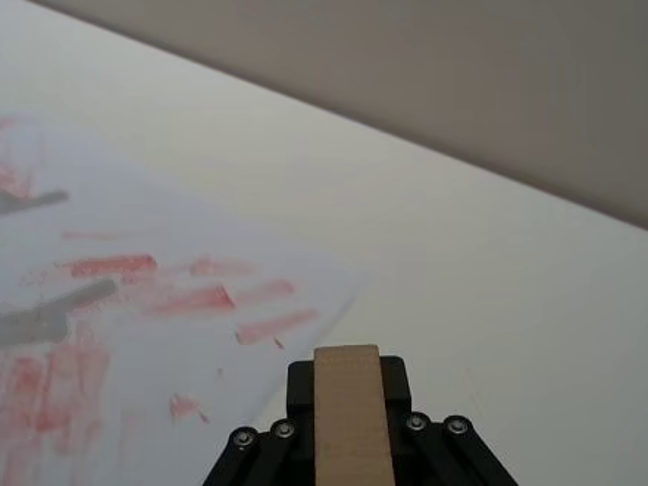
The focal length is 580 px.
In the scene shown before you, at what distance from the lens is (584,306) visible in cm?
32.3

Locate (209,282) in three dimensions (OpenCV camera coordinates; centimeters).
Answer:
(-6.1, 2.1, 30.9)

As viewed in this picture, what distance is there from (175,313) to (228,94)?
0.755 ft

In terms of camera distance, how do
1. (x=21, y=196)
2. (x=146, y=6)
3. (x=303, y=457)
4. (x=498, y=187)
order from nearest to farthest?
(x=303, y=457), (x=21, y=196), (x=498, y=187), (x=146, y=6)

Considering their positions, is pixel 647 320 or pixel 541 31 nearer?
pixel 647 320

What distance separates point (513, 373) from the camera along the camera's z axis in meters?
0.285

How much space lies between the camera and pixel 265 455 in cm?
13.5

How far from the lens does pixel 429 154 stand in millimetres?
424

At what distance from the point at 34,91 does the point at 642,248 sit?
446 mm

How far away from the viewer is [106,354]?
0.270 meters

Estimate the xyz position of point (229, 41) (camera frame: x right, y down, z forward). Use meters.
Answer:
(-0.078, -0.168, 0.476)

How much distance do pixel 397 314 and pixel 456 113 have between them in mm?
178

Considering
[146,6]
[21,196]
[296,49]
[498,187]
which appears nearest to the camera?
[21,196]

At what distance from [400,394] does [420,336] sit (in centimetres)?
15.1

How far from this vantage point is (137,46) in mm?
512

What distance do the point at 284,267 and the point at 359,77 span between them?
185 mm

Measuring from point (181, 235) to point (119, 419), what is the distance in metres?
0.118

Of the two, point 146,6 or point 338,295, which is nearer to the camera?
point 338,295

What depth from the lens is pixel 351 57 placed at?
1.410ft

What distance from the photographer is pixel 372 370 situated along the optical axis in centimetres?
15.3

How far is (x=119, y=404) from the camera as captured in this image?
0.252 meters

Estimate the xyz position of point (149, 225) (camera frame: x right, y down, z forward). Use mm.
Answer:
(-102, -10, 338)

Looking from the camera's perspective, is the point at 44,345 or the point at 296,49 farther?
the point at 296,49
